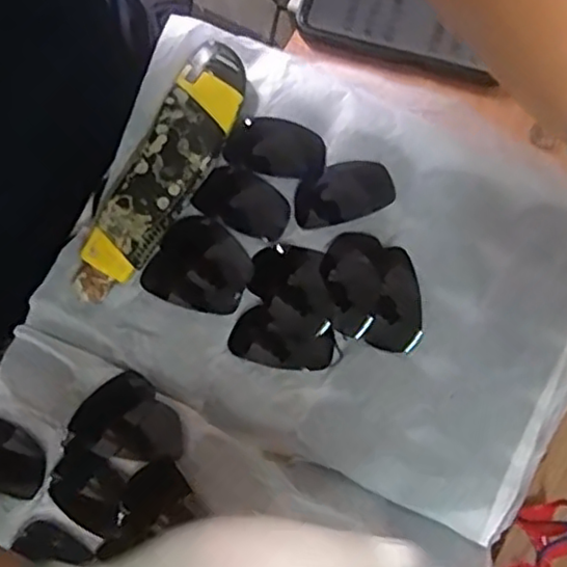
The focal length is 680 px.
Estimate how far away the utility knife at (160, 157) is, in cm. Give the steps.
Edge pixels: (235, 51), (86, 300)
Real size across the line of sight ≈ 16.1 cm
Size in the image = sqrt((235 - 86)^2 + (300 - 51)^2) = 290 px
Depth = focal length * real size / size in the image = 680 * 16.1 / 290 = 37.8 cm
